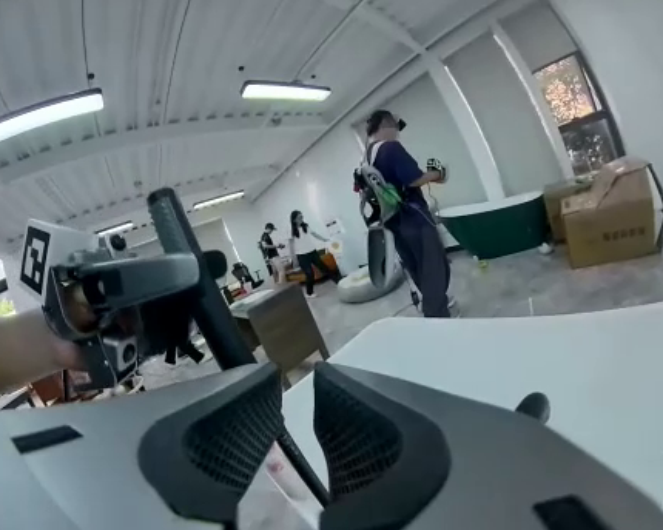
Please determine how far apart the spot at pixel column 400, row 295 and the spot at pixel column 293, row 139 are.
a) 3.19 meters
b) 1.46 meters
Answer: a) 3.19 meters
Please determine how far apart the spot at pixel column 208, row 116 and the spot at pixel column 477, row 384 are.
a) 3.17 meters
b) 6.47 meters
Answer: a) 3.17 meters
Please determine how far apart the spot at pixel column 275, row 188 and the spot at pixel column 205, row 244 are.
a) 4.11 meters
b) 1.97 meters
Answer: b) 1.97 meters
